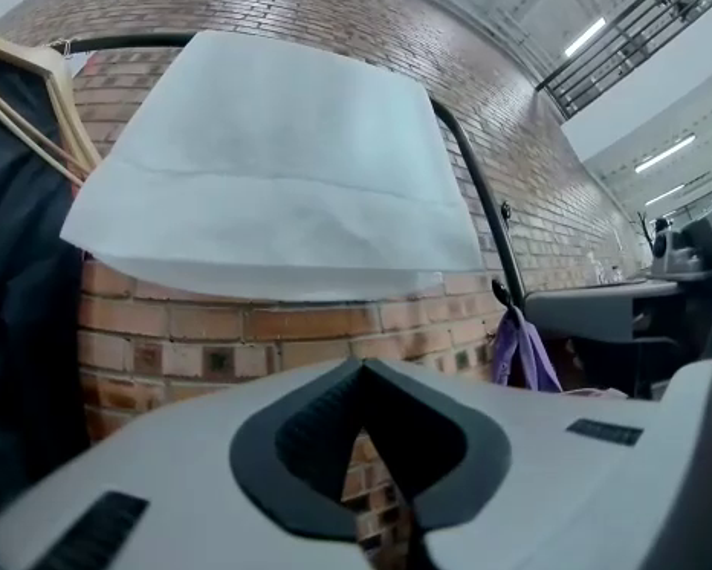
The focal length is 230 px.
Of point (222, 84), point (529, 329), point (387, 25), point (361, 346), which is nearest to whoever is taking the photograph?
point (222, 84)

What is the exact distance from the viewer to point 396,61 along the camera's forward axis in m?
0.690

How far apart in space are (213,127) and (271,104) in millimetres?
75

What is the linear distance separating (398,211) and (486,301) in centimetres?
48.8

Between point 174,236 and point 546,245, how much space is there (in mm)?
1196

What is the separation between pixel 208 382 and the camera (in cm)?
32.4

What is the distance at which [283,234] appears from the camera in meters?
0.202

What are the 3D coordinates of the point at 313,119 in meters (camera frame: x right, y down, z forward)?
(-0.053, -0.195, 0.229)

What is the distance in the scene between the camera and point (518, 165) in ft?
2.927

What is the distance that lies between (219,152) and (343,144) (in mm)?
138

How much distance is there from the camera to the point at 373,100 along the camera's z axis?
266mm

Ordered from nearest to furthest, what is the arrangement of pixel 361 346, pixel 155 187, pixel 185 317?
pixel 155 187
pixel 185 317
pixel 361 346

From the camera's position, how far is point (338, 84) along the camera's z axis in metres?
0.251

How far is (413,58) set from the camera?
760 mm

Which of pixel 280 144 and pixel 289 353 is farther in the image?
pixel 289 353

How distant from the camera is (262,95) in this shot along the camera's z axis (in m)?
0.211

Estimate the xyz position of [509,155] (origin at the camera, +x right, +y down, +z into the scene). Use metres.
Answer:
(0.761, -0.610, 0.879)

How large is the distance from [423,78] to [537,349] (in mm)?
1096

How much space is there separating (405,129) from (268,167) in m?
0.204

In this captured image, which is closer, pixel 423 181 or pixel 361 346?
pixel 423 181

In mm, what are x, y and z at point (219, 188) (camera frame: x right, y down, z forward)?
(-131, -86, 187)

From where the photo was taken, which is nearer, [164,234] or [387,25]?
[164,234]

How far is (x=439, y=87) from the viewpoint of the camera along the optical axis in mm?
767
